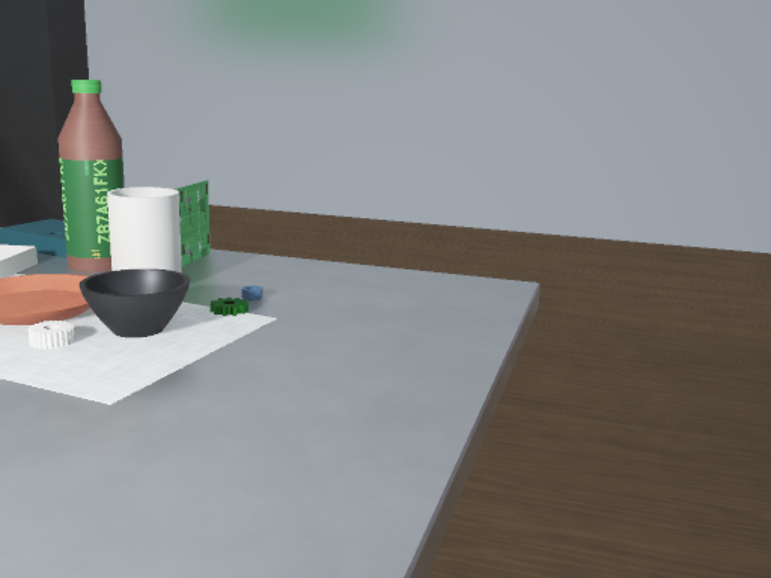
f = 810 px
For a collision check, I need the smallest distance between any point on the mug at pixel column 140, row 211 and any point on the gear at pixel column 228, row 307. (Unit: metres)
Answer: 0.07
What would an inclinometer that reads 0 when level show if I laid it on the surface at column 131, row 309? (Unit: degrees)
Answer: 65
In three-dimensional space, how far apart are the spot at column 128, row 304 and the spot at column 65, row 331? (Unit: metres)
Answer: 0.06
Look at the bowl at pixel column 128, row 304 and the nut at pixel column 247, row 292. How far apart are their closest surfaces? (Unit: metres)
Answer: 0.09
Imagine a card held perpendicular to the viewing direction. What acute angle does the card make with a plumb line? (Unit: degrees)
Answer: 16
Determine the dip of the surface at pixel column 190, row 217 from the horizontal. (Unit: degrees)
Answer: 90
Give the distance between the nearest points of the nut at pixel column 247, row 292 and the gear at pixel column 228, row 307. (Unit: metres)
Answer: 0.02
